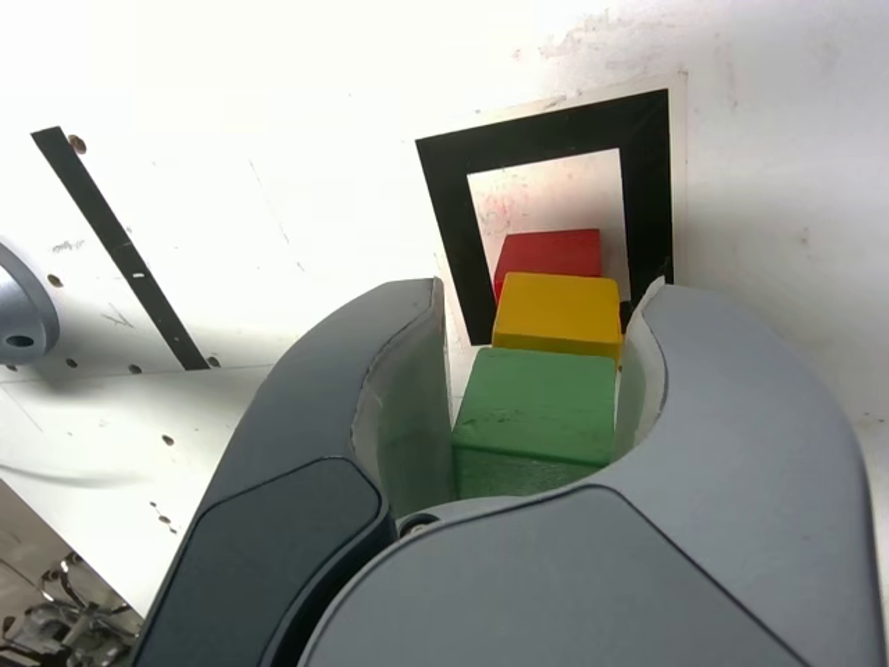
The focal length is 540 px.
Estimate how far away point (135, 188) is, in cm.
26.8
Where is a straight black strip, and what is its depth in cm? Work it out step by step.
Position in the image: (118, 250)
Endpoints: (44, 131), (200, 369)
Apparent size = √((200 - 44)² + (369 - 131)²) = 285 px
Physical size ≈ 14.8 cm
Depth = focal length · physical size / apparent size = 540 · 14.8 / 285 = 28.0 cm
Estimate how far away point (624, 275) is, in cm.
23.8
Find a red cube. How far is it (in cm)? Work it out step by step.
Position in the image: (549, 253)
Endpoints: (496, 269), (601, 256)
Apparent size = √((601 - 496)² + (269 - 256)²) = 106 px
Physical size ≈ 4.1 cm
Depth = focal length · physical size / apparent size = 540 · 4.1 / 106 = 20.9 cm
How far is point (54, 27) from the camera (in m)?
0.228
